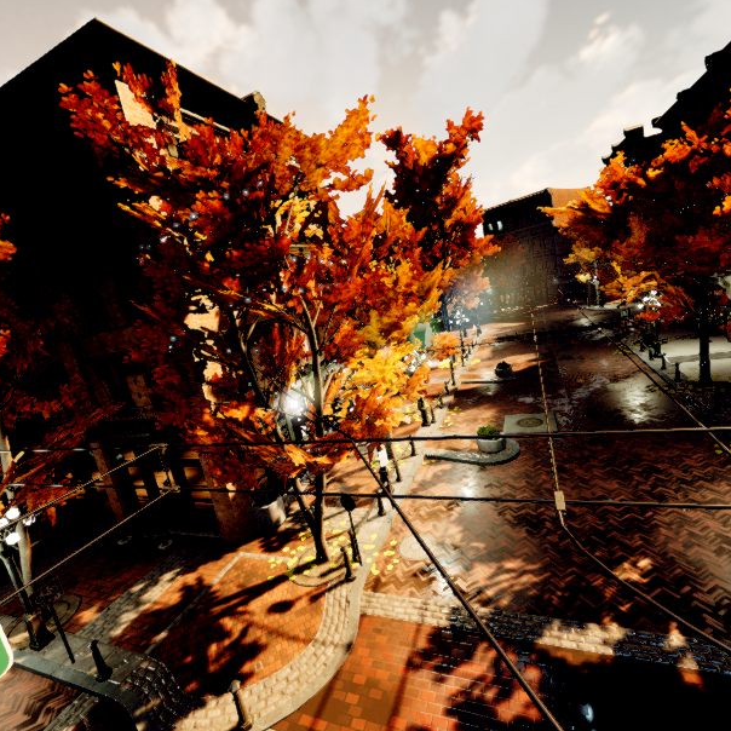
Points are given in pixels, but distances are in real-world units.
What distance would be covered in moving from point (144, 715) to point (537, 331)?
120ft

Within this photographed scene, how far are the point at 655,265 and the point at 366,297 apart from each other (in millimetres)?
14275

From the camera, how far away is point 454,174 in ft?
80.4

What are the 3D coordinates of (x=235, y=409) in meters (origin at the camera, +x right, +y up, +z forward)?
(-2.80, -0.95, 8.33)

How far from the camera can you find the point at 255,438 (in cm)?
862

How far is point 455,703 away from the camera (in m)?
6.48

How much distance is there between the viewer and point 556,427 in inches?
619

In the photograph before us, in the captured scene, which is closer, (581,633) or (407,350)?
(581,633)

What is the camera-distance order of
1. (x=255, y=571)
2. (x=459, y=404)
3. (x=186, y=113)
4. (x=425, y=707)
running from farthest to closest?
1. (x=459, y=404)
2. (x=186, y=113)
3. (x=255, y=571)
4. (x=425, y=707)

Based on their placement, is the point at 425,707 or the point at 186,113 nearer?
the point at 425,707

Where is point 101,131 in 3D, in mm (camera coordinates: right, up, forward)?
(-4526, 4007, 6583)

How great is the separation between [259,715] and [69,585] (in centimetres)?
847

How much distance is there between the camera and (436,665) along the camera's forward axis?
23.6ft

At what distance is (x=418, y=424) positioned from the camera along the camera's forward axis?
61.7 ft

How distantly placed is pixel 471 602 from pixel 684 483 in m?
7.26

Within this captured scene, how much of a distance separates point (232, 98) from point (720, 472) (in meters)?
19.0

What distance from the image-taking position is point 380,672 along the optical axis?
7257mm

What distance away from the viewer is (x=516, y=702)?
6.33 meters

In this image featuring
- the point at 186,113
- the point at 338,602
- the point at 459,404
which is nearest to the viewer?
the point at 338,602

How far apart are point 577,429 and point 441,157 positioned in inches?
808

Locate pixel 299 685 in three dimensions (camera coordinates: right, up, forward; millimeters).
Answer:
(-1237, -5984, 7277)

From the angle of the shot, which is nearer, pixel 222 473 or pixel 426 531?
pixel 222 473

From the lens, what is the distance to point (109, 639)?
361 inches
